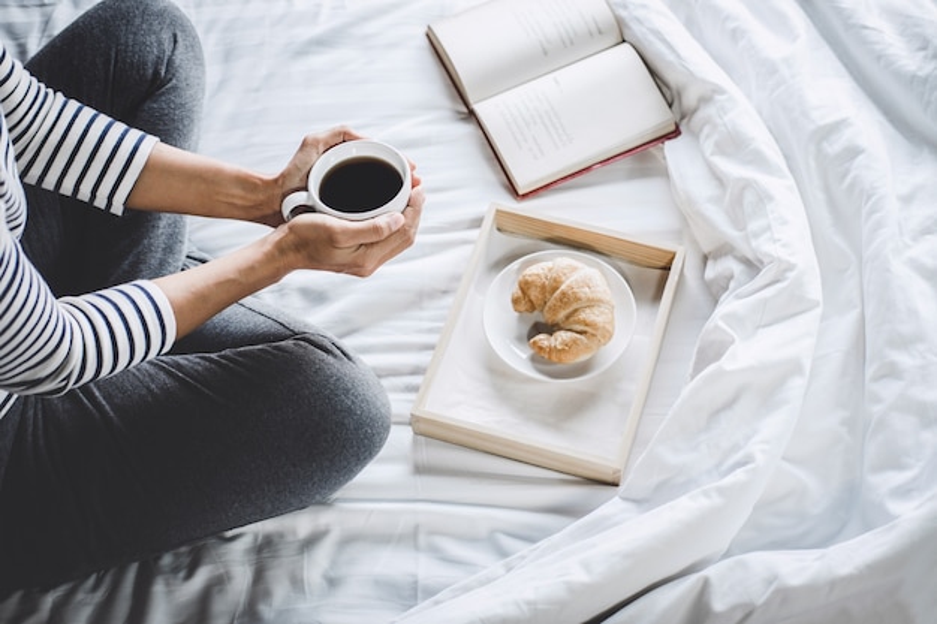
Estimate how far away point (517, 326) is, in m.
1.019
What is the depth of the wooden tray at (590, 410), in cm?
99.7
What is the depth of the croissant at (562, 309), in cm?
97.4
